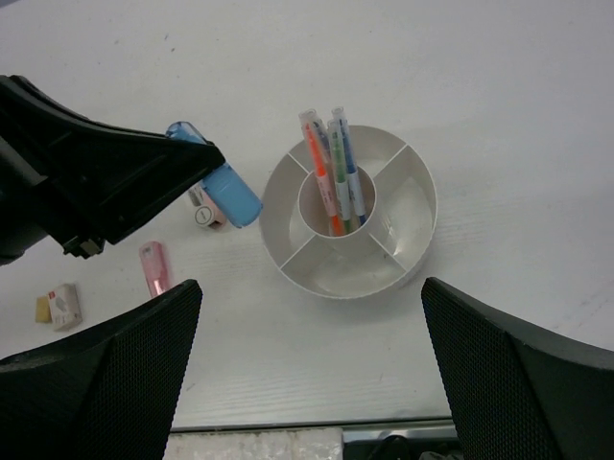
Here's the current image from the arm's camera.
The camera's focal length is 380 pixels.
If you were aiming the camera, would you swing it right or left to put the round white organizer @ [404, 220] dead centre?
right
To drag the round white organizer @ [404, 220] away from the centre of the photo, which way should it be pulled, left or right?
right
